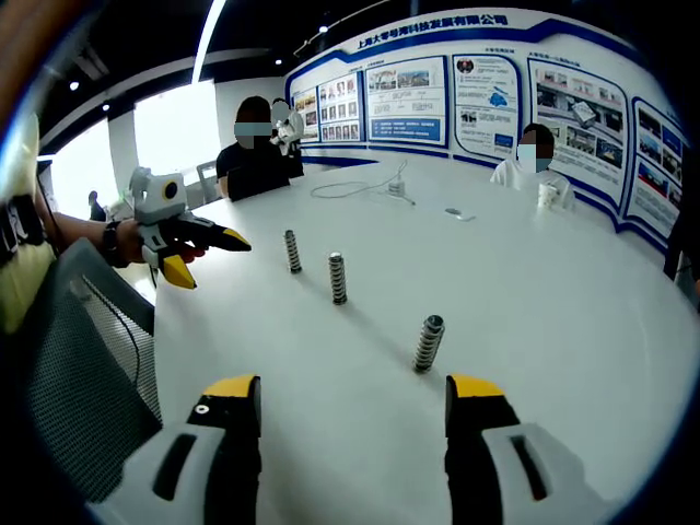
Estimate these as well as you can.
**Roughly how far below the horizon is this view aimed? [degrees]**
32 deg

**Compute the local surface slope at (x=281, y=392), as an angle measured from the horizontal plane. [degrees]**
0 deg

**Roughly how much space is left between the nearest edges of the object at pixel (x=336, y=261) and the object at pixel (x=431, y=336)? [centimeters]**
10.2 centimetres

